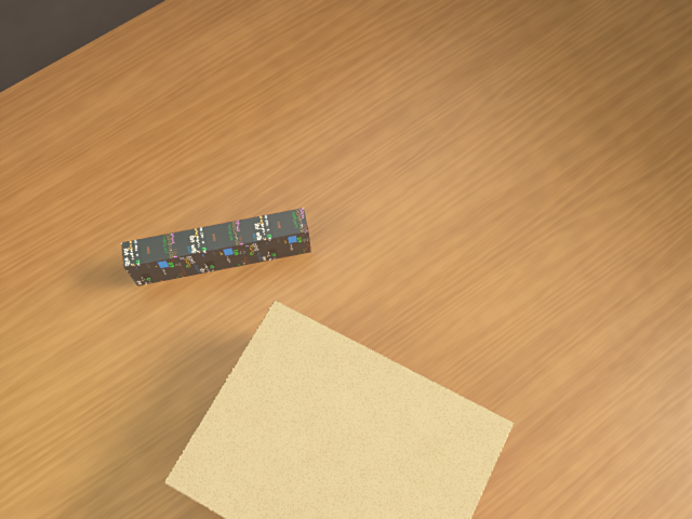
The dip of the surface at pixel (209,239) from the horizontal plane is 0 deg.
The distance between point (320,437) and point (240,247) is 21.1 cm.
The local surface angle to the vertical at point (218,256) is 0 deg.
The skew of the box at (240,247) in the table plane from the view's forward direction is 79 deg.
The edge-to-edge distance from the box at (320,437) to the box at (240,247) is 7.7 cm.
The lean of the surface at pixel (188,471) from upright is 90 deg.
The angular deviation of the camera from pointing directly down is 23 deg.
